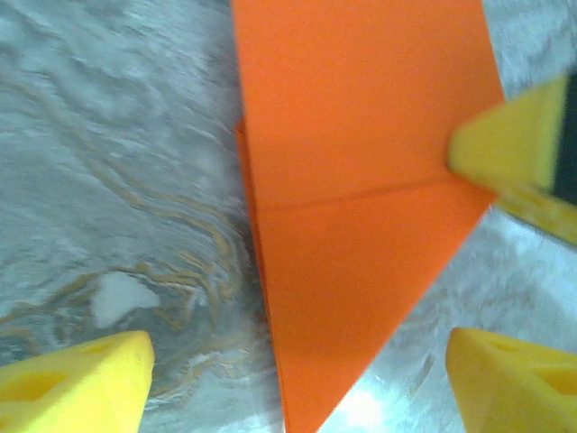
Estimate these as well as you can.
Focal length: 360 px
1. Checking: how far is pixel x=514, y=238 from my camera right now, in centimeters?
23.6 cm
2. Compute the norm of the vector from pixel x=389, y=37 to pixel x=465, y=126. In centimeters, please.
4.6 cm
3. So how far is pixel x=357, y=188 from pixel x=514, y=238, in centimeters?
16.6 cm
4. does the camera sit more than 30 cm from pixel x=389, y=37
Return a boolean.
false
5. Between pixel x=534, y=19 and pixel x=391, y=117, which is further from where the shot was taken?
pixel x=534, y=19
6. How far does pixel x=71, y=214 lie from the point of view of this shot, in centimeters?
12.4 cm
